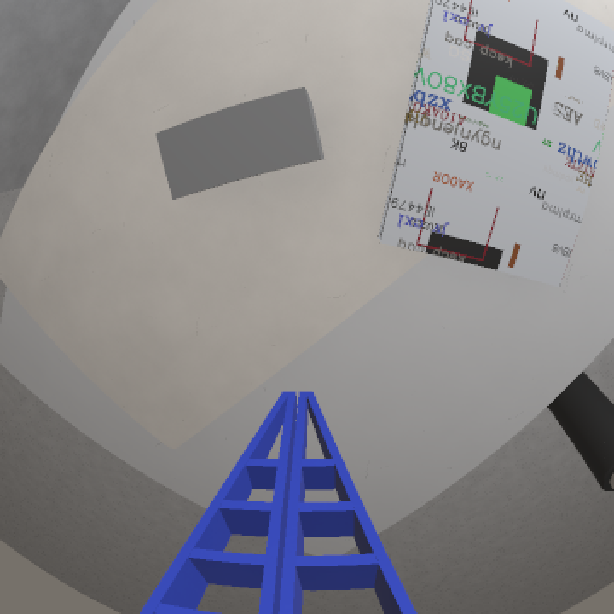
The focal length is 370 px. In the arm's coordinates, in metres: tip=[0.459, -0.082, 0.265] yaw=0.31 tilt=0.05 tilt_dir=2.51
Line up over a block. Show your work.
Block: pixel (241, 142)
Where the gripper would land: (321, 248)
Gap right in the image ≈ -0.041 m
Gap up in the image ≈ 0.076 m
Image right, in the arm's axes = (cos(yaw), sin(yaw)) = (cos(0.31), sin(0.31)) = (0.952, 0.305)
Image up, in the arm's axes = (-sin(yaw), cos(yaw)) = (-0.305, 0.952)
Move = gap right · image right + gap up · image up = -0.041 · (0.952, 0.305) + 0.076 · (-0.305, 0.952) = (-0.062, 0.060) m
New position = tip + move = (0.459, -0.082) + (-0.062, 0.060) = (0.397, -0.022) m
Length of the move = √((-0.062)² + 0.060²) = 0.086 m
Lined up before moving (within 0.02 m)? 0.086 ≥ 0.02, so no
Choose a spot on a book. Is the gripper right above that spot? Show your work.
Book: pixel (502, 135)
Where the gripper would land: (321, 248)
Gap right in the image ≈ 0.126 m
Gap up in the image ≈ 0.086 m
Image right, in the arm's axes = (cos(yaw), sin(yaw)) = (cos(0.31), sin(0.31)) = (0.952, 0.305)
Image up, in the arm's axes = (-sin(yaw), cos(yaw)) = (-0.305, 0.952)
Move = gap right · image right + gap up · image up = 0.126 · (0.952, 0.305) + 0.086 · (-0.305, 0.952) = (0.094, 0.120) m
New position = tip + move = (0.459, -0.082) + (0.094, 0.120) = (0.553, 0.038) m
Length of the move = √(0.094² + 0.120²) = 0.152 m
Lined up (within 0.02 m)? 0.152 ≥ 0.02, so no
